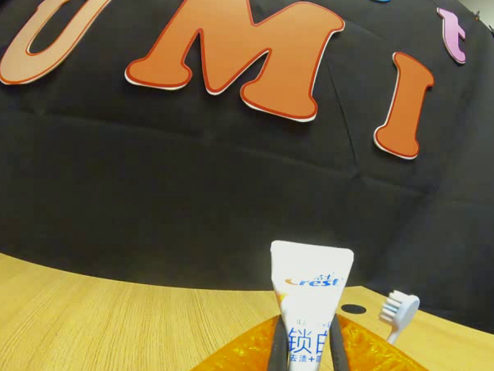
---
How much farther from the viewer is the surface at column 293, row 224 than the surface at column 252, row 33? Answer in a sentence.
From the viewpoint, the surface at column 293, row 224 is farther than the surface at column 252, row 33 by approximately 11 centimeters.

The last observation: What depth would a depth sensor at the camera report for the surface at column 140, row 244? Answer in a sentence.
Measured from the camera, the surface at column 140, row 244 is 48 centimeters away.

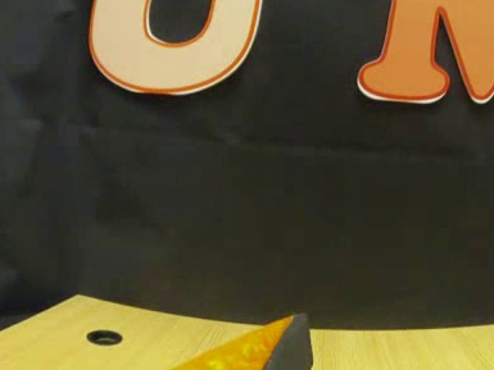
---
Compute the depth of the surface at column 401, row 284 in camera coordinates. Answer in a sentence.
The distance between the lens and the surface at column 401, row 284 is 59 centimeters.

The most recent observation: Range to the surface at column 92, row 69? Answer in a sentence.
The picture puts the surface at column 92, row 69 at a depth of 58 centimeters.

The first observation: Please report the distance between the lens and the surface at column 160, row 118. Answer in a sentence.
The surface at column 160, row 118 sits 44 centimeters from the camera.

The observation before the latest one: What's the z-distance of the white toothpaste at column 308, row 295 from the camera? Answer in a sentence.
The distance from the camera to the white toothpaste at column 308, row 295 comes out to 12 centimeters.

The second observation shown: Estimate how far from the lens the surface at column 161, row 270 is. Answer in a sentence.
From where the picture was taken, the surface at column 161, row 270 is about 65 centimeters away.

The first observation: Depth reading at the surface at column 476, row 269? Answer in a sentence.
The surface at column 476, row 269 appears at a camera distance of 56 centimeters.

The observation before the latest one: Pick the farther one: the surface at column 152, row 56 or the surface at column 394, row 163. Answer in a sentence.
Of the surface at column 152, row 56 and the surface at column 394, row 163, the more remote from the camera is the surface at column 394, row 163.

